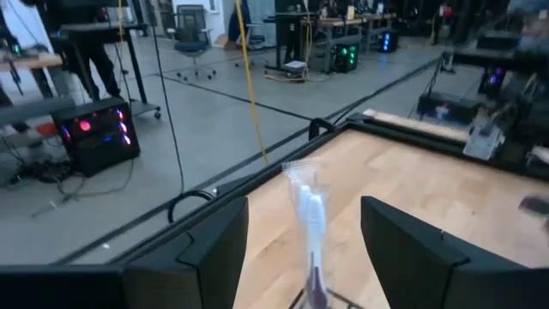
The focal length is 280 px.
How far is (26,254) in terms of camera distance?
149.2 centimetres

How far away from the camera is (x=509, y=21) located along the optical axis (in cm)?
102.6

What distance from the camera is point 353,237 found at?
1.396 ft

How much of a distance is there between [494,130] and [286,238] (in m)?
0.613

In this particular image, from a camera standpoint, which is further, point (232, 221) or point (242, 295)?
point (242, 295)

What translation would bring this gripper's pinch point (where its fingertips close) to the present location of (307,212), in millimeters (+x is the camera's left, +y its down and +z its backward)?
(-14, 24, -107)

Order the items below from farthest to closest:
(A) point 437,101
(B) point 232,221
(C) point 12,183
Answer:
(A) point 437,101 → (C) point 12,183 → (B) point 232,221

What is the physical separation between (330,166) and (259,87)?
378.3cm

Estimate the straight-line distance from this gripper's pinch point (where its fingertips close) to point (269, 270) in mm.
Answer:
296

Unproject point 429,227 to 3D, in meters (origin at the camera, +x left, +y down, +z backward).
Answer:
(-0.042, 0.020, -0.077)

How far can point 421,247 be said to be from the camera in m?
0.068

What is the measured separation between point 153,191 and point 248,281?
1.811 meters

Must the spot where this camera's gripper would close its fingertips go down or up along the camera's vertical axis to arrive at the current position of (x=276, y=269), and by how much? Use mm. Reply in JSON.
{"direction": "down", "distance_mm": 133}

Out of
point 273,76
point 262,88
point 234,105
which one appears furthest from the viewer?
point 273,76

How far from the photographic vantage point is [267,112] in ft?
10.894

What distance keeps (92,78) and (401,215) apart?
3.422 m

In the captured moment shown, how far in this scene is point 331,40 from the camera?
15.120ft

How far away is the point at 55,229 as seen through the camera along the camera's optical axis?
165.2 centimetres

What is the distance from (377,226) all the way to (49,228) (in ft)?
7.048

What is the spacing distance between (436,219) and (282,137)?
227.3 centimetres

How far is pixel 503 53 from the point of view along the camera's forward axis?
3.234 ft

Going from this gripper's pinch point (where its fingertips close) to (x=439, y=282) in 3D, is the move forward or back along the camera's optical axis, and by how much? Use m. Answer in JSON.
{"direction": "back", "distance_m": 0.048}

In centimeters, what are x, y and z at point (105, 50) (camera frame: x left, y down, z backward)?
(172.9, -108.2, -278.6)

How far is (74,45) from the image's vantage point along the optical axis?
2.521 metres

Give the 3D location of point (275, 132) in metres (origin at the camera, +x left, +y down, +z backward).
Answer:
(0.009, -0.246, -2.807)

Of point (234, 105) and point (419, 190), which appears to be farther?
point (234, 105)

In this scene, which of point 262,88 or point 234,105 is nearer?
point 234,105
